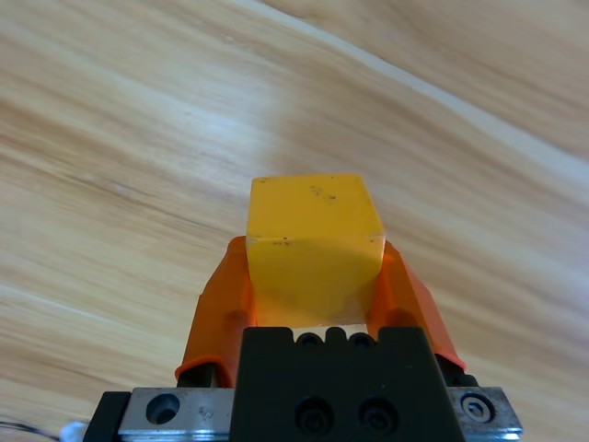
> From point (x=81, y=389), how far is point (x=167, y=67)?
1) 10.0 inches 2) 7.0 inches
1
> From point (x=494, y=333), how far is point (x=483, y=93)?
1) 14.0 inches 2) 6.5 inches
2
> From point (x=482, y=250), how far is point (x=385, y=396)?
1) 7.2 inches 2) 4.9 inches
1
